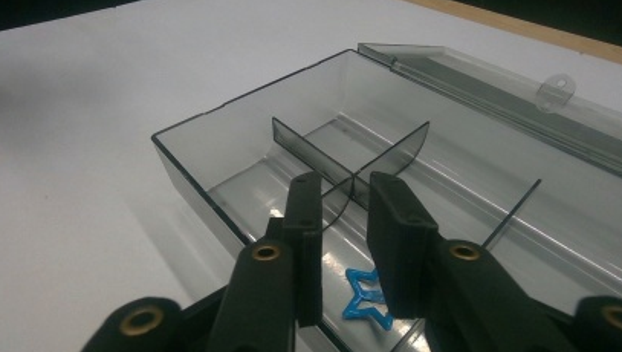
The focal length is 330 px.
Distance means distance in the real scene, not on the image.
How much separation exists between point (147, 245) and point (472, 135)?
0.17 metres

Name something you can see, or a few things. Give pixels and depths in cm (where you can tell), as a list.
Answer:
- blue star (366,297): 13.4 cm
- lid (472,77)
- crossed dividers (330,167): 16.4 cm
- box (214,159): 16.9 cm

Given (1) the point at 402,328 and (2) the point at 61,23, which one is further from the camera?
(2) the point at 61,23

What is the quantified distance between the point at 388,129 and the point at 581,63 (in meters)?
0.21

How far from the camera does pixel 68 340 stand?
4.92 inches

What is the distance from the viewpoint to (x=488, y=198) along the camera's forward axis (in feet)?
0.56

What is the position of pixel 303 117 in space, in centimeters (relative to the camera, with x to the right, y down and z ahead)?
(-0.5, -3.5, 20.1)

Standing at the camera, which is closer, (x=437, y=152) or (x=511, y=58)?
(x=437, y=152)

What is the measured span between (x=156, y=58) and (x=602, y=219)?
1.053ft

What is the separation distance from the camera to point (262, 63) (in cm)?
28.5

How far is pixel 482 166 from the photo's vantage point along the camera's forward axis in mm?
167

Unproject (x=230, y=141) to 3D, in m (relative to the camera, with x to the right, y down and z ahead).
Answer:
(-0.042, -0.018, 0.170)

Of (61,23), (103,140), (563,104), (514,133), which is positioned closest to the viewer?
(514,133)

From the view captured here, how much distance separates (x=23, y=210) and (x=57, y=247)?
1.44 inches

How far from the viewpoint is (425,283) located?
0.07 m

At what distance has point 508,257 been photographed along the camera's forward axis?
149 millimetres

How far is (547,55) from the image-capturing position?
0.29 metres

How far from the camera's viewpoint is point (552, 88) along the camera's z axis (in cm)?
23.8
